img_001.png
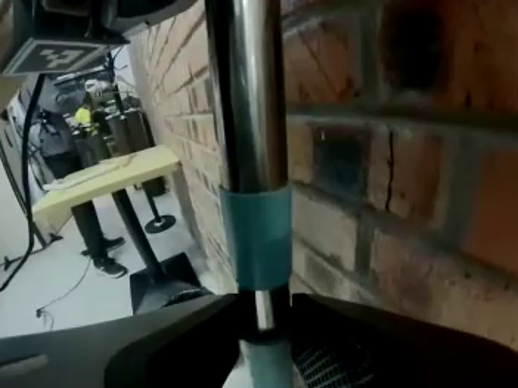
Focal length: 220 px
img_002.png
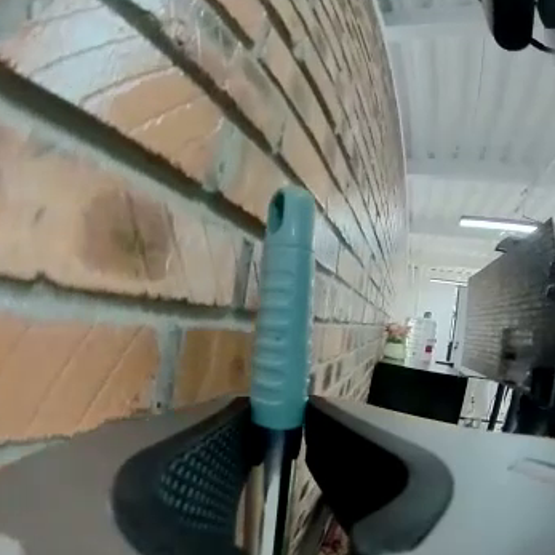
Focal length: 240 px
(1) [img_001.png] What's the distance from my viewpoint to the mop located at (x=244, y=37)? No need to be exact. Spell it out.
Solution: six centimetres
